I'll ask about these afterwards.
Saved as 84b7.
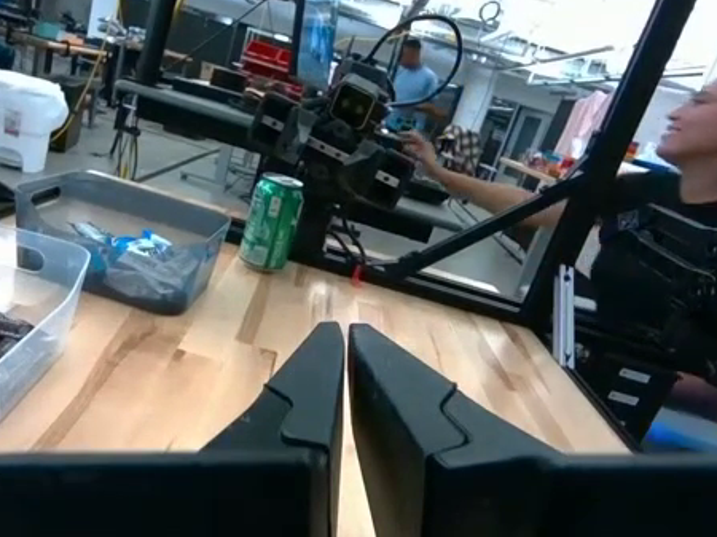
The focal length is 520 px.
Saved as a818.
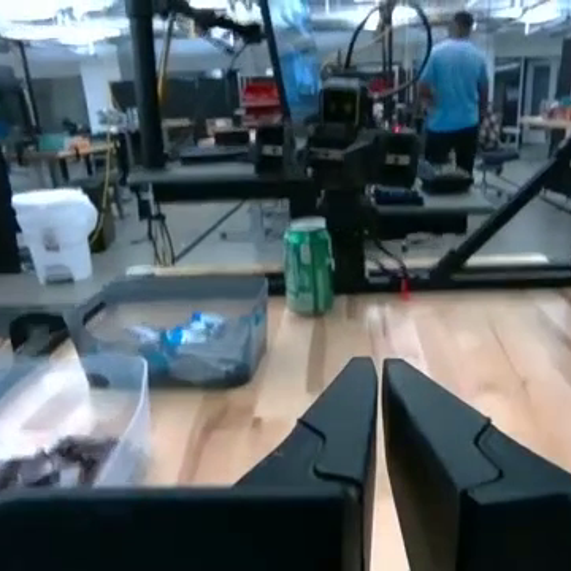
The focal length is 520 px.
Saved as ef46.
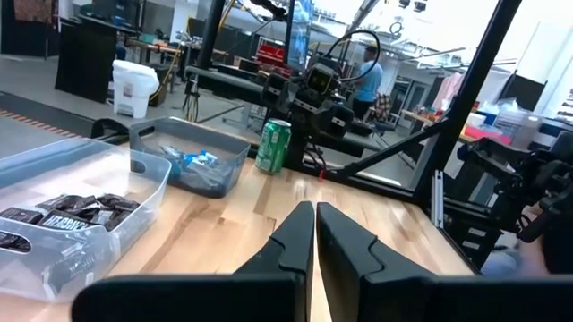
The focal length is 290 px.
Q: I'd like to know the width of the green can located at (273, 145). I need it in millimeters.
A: approx. 62 mm
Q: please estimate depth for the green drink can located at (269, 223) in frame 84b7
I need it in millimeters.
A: approx. 659 mm
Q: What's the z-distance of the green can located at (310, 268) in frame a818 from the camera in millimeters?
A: approx. 676 mm
